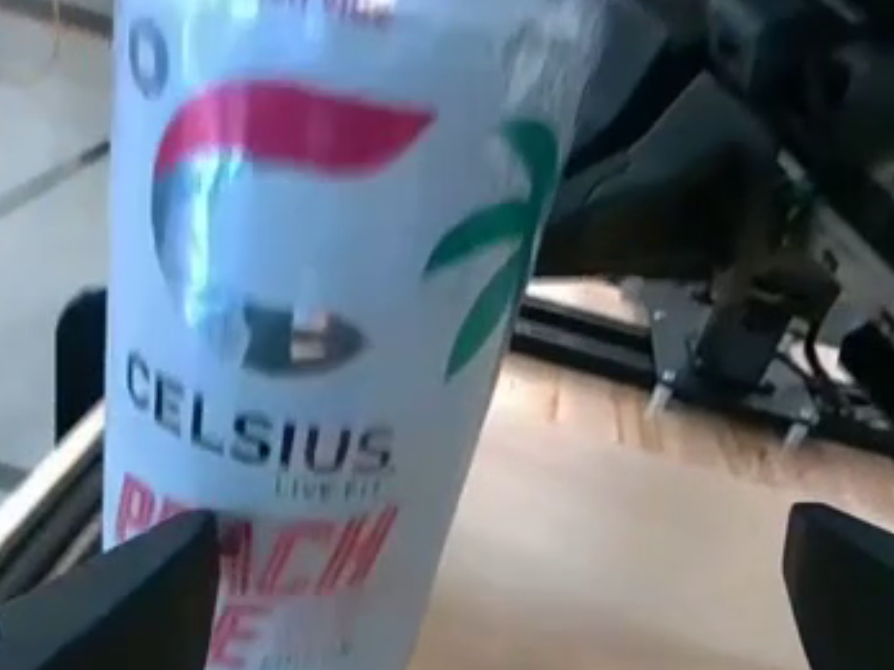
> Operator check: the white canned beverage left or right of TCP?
left
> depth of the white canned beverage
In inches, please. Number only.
2.8
